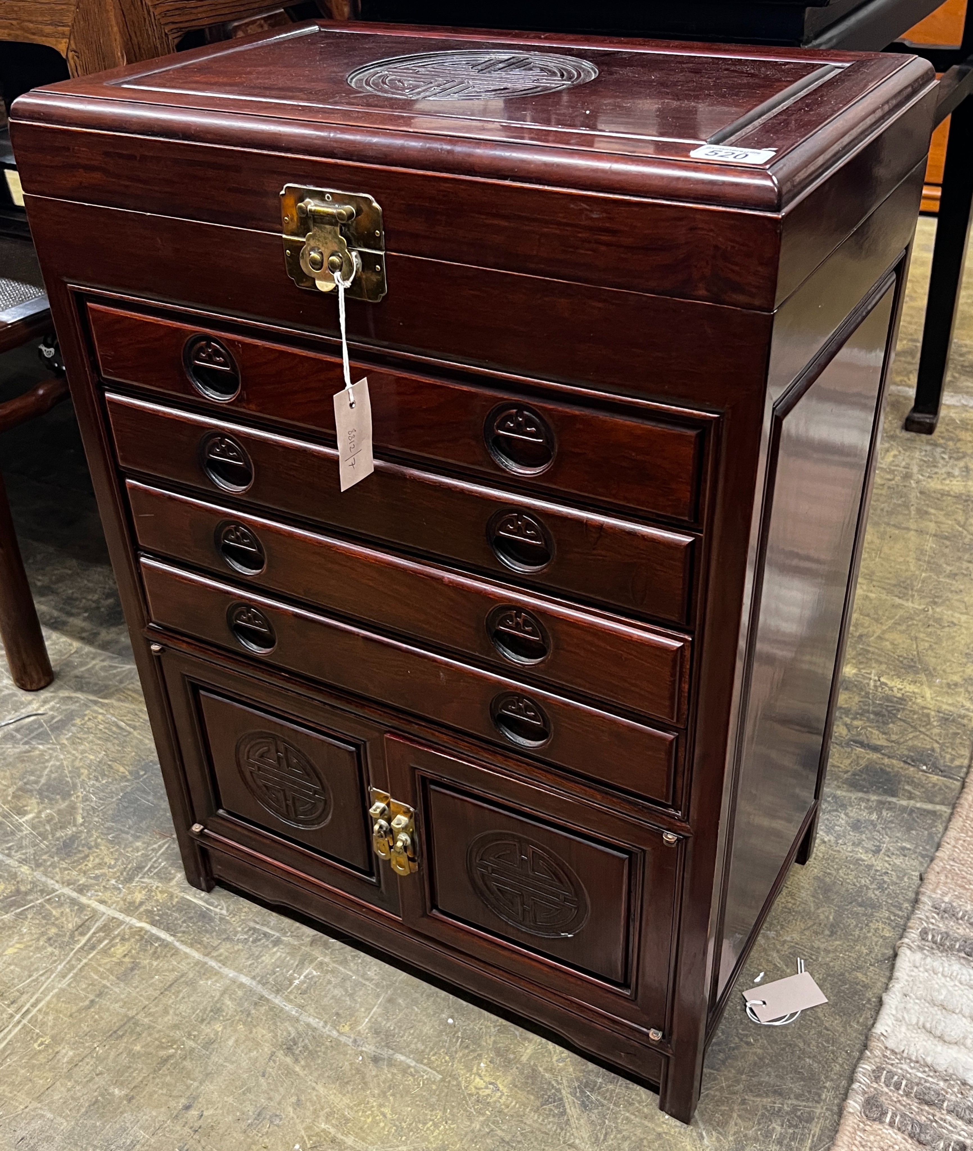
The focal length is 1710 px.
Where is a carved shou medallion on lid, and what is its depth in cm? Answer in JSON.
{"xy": [472, 75], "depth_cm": 132.0}
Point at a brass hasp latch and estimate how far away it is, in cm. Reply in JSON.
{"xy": [333, 241], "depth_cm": 118.5}
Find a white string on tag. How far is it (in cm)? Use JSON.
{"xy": [341, 321], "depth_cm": 121.2}
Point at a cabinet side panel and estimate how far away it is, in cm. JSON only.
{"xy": [800, 616], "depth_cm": 137.6}
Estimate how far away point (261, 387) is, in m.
1.301
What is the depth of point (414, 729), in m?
1.401
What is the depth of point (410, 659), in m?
1.359
